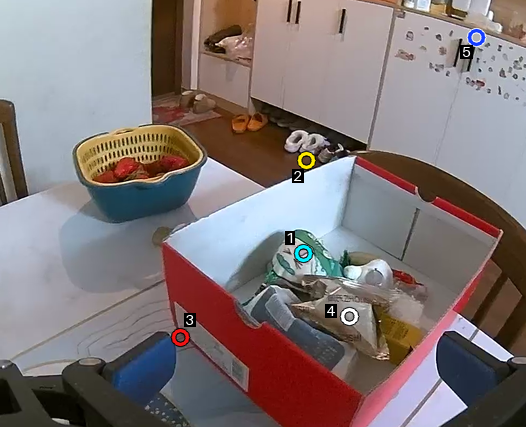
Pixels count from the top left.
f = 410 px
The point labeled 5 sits 156 centimetres from the camera.
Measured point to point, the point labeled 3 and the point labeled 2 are 215 centimetres apart.
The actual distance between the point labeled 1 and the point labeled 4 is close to 9 centimetres.
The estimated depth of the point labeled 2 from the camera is 247 centimetres.
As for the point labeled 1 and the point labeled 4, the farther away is the point labeled 1.
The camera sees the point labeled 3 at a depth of 39 centimetres.
